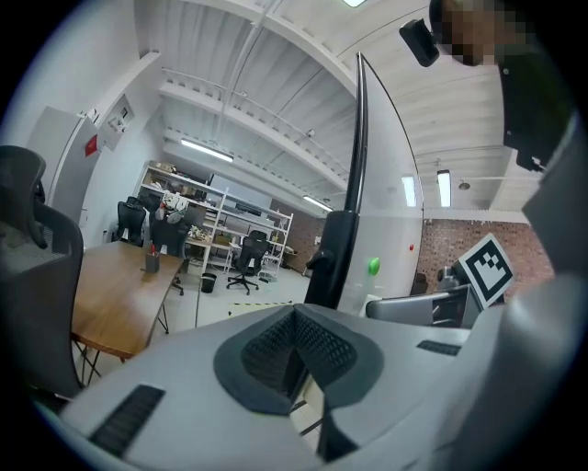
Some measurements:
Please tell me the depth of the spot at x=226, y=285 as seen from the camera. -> Roughly 2882 mm.
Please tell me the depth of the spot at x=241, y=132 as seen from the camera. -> Roughly 2716 mm.
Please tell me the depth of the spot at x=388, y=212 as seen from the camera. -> Roughly 297 mm.
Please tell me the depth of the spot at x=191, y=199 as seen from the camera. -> Roughly 3365 mm.
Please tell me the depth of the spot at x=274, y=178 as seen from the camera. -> Roughly 4813 mm.
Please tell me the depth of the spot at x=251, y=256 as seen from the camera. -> Roughly 2940 mm.
